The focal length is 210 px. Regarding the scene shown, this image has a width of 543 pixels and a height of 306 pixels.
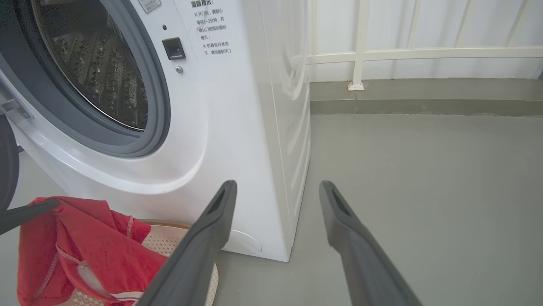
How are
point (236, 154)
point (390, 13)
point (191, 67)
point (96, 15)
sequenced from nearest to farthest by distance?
point (191, 67)
point (236, 154)
point (96, 15)
point (390, 13)

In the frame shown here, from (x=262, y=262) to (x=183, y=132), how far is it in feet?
1.063

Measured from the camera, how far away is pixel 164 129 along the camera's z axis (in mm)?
303

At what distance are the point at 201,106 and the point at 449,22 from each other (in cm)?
100.3

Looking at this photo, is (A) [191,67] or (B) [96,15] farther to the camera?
(B) [96,15]

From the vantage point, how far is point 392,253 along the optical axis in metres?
0.426

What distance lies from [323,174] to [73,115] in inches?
23.96

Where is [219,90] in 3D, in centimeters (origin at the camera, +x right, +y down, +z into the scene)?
(-5.3, -6.7, 21.8)

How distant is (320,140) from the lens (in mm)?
794

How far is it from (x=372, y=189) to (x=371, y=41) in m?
0.642

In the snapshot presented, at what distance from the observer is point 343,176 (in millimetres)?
625

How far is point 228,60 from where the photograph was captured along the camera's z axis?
19.6cm

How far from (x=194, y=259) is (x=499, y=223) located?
0.663 m

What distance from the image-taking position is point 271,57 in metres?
0.234

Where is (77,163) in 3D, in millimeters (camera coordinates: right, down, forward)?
(-389, 19, 406)

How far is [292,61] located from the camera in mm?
320

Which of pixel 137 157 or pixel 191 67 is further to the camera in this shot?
pixel 137 157

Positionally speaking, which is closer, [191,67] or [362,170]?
[191,67]

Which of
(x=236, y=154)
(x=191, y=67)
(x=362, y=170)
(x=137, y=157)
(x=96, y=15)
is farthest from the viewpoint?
(x=362, y=170)

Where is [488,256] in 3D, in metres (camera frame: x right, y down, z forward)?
(0.435, 0.202, 0.388)

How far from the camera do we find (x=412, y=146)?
701 millimetres

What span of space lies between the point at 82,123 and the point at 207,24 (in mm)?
356

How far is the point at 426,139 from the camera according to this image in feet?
2.362
